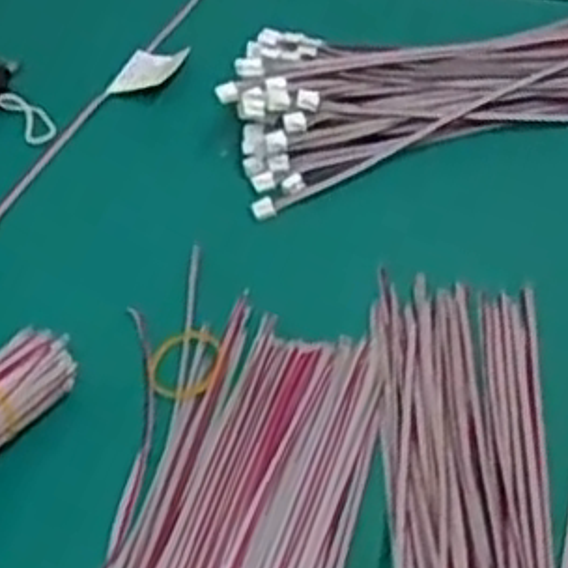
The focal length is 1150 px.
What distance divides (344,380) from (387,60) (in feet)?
0.55

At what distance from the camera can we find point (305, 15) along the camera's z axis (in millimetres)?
653

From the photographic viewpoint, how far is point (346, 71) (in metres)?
0.54

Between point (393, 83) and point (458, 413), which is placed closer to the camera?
point (458, 413)

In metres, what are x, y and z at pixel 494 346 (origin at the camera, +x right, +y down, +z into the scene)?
(0.087, 0.026, 0.474)

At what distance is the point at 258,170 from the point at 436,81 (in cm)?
9.5

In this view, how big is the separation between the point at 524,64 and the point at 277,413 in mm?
217

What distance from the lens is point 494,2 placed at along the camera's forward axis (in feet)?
2.02

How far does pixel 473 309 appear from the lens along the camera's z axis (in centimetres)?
48.3

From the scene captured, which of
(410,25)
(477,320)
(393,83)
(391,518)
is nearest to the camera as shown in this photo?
(391,518)

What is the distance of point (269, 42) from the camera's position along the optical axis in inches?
21.49

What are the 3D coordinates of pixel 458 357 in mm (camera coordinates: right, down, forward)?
(71, 30, 468)

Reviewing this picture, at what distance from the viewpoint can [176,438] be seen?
0.46m

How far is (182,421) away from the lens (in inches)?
18.15

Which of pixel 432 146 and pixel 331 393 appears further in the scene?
pixel 432 146

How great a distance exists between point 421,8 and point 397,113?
0.389 ft

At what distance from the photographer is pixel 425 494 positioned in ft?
1.41

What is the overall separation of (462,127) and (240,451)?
0.636ft

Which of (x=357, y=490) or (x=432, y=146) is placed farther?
(x=432, y=146)

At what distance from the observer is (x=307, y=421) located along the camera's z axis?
0.46 meters

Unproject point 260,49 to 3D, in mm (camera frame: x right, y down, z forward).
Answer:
(-11, -111, 545)

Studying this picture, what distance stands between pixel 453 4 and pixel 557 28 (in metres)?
0.08

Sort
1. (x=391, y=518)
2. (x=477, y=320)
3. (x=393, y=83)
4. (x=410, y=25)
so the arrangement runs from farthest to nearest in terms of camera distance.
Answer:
(x=410, y=25) → (x=393, y=83) → (x=477, y=320) → (x=391, y=518)
